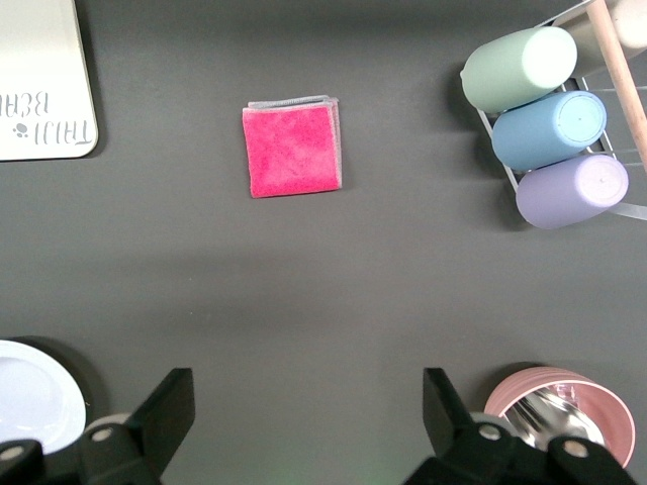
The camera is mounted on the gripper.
[INFO] measured depth of the spot at (234, 168): 53 cm.
[INFO] measured depth of the spot at (297, 89): 51 cm.
[INFO] measured depth of the spot at (588, 277): 56 cm.
[INFO] measured depth of the spot at (61, 193): 54 cm.
